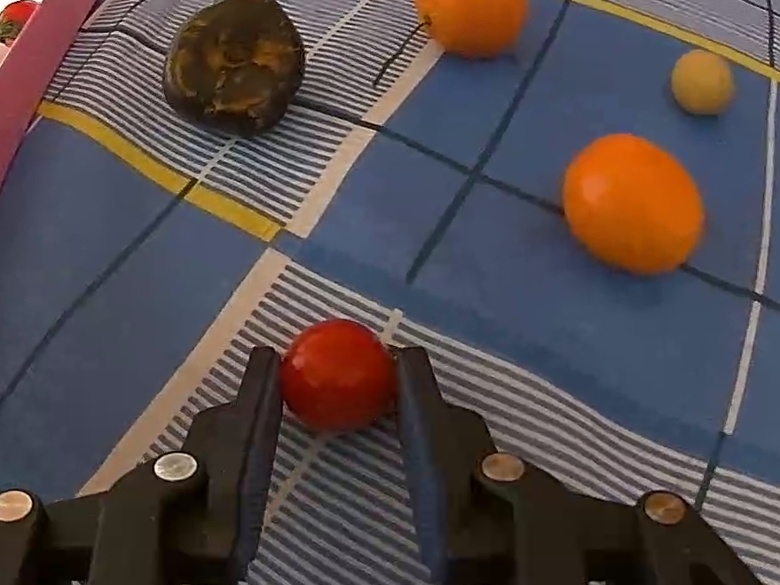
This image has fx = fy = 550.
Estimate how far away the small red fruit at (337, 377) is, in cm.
12.1
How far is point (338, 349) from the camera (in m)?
0.11
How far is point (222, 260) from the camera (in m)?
0.15
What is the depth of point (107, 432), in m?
0.13
